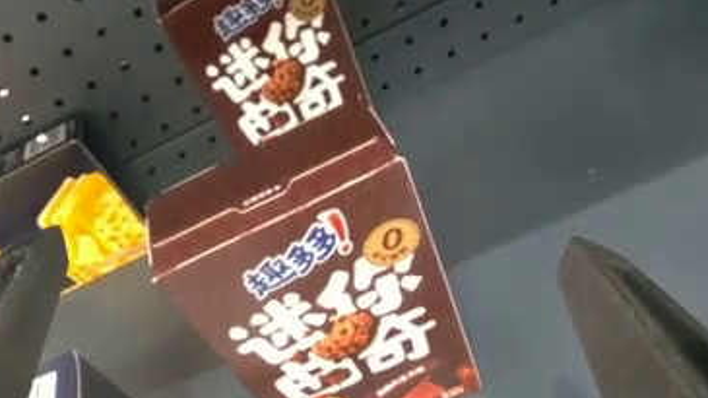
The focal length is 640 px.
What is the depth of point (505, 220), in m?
0.364
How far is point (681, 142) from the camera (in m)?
0.348
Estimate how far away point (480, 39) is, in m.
0.442
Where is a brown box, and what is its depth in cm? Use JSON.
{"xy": [293, 257], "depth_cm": 21.3}
